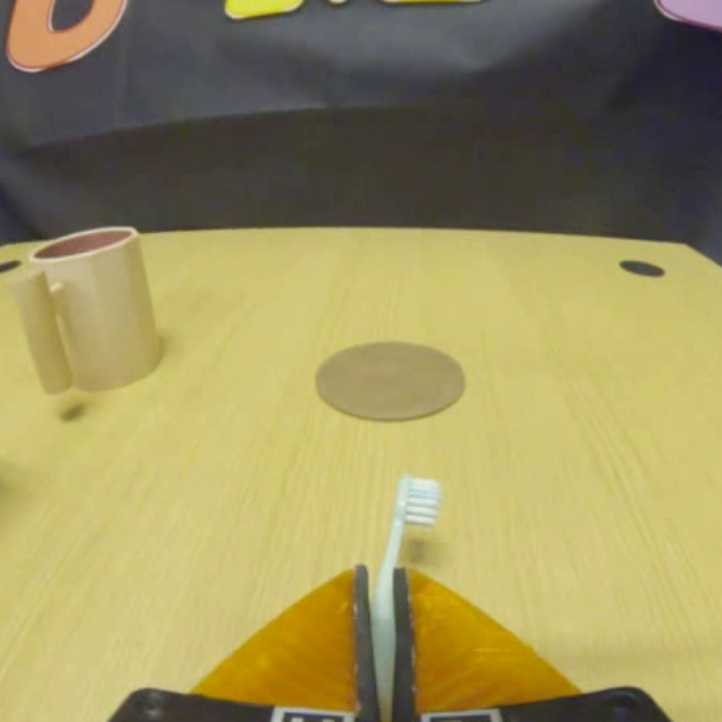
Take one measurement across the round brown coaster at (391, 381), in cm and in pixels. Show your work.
Physical size ≈ 10.0 cm
Opposite edges: (316, 381), (465, 381)
Size in the image = 465 − 316 = 149 px
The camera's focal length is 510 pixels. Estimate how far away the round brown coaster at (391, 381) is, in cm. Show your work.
Distance from the camera = focal length × physical size ÷ size in the image = 510 × 10.0 ÷ 149 = 34.2 cm
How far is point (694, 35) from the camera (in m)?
0.482
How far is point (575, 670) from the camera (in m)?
0.149
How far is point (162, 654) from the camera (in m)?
0.149
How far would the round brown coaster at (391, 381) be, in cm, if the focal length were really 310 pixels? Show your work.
Distance from the camera = focal length × physical size ÷ size in the image = 310 × 10.0 ÷ 149 = 20.8 cm
